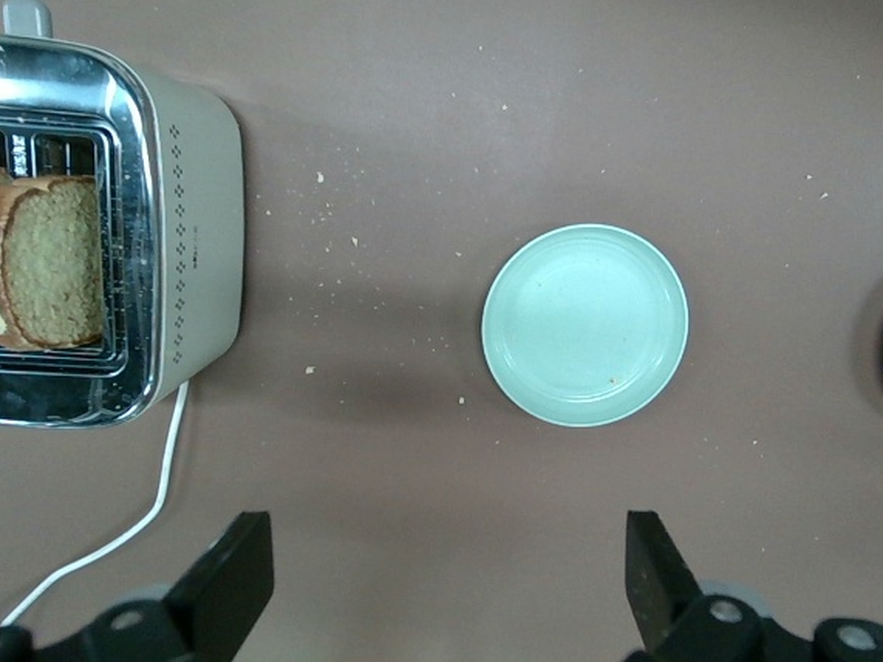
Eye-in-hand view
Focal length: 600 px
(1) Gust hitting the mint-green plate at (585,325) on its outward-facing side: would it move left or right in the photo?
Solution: left
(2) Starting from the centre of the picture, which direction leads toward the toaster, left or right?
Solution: left
